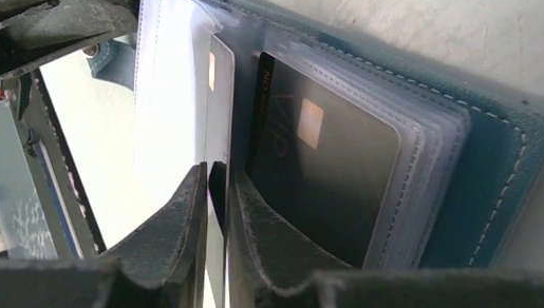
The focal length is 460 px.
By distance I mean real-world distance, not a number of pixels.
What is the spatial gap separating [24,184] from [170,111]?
395 mm

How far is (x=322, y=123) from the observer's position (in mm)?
112

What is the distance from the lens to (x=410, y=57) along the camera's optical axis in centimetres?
10.5

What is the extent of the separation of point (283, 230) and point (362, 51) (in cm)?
5.0

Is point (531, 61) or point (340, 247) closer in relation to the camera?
point (531, 61)

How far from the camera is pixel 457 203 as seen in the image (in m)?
0.10

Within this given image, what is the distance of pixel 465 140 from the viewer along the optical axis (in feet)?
0.31

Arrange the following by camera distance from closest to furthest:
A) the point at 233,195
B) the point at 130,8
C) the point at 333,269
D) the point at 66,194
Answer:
the point at 333,269
the point at 233,195
the point at 130,8
the point at 66,194

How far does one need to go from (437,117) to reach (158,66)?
4.61 inches

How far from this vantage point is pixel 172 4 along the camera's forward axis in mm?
159

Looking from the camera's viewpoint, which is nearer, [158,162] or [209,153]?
[209,153]

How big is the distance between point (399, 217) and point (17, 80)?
39.6cm

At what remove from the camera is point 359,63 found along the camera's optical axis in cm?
11.2

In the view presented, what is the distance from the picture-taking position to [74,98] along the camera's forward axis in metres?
0.30

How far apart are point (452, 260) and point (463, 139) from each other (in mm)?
27

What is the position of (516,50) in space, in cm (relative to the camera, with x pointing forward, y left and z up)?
(8.9, -4.5, 2.0)

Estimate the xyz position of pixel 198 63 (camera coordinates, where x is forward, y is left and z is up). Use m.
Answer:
(0.155, 0.026, 0.031)

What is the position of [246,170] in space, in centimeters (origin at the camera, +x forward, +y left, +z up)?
(14.0, 0.8, -0.5)

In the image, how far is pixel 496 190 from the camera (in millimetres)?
94

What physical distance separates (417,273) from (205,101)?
0.12 m

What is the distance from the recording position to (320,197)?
0.387ft

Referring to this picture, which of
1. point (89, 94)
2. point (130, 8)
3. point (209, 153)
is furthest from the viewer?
point (89, 94)
